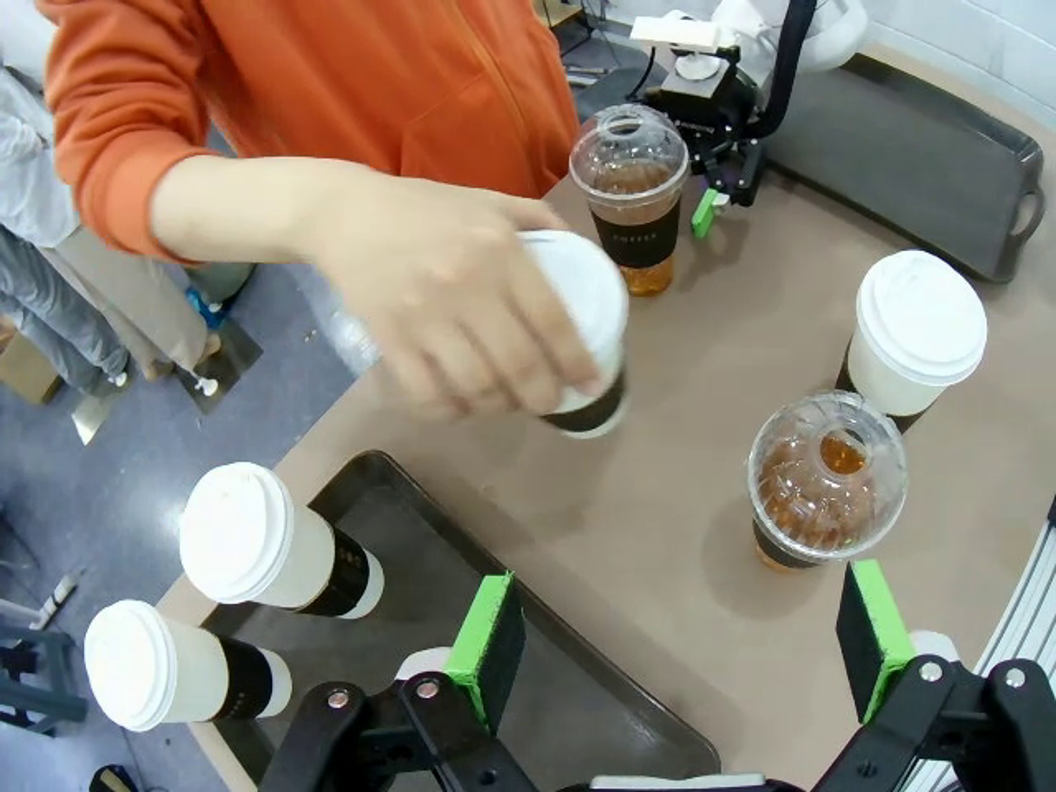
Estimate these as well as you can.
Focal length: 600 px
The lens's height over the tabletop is 455 millimeters.
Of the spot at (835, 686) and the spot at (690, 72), the spot at (690, 72) is higher.
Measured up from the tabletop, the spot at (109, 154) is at 313 millimeters.
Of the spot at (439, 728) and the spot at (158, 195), the spot at (158, 195) is lower.
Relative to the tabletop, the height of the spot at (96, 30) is 385 millimeters.
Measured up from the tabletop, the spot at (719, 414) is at 0 millimeters.
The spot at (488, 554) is 22 millimeters above the tabletop.
